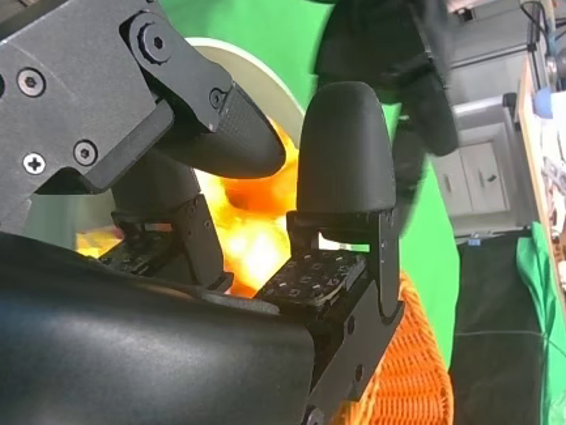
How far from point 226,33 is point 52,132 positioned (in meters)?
0.327

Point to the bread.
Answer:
[249,239]

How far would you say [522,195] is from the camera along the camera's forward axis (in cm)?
200.8

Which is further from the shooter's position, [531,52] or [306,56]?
[531,52]

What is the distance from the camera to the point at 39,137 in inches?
2.93

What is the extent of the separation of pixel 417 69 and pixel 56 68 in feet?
0.840

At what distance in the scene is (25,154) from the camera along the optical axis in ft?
0.239

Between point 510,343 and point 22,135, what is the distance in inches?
43.60

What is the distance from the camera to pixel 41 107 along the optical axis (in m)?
0.075

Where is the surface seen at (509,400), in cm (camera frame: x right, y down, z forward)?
(42.7, 35.6, 92.2)

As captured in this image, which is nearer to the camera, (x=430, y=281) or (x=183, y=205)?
(x=183, y=205)

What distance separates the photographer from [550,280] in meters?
1.184

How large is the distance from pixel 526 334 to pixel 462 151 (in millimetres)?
1188

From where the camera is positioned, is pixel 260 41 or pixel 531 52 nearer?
pixel 260 41

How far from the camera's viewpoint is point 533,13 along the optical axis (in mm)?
2336

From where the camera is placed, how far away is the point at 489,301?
3.650 feet

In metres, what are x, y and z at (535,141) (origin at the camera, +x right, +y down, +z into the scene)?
(0.968, -0.272, 1.879)

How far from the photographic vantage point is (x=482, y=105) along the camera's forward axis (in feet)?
6.443
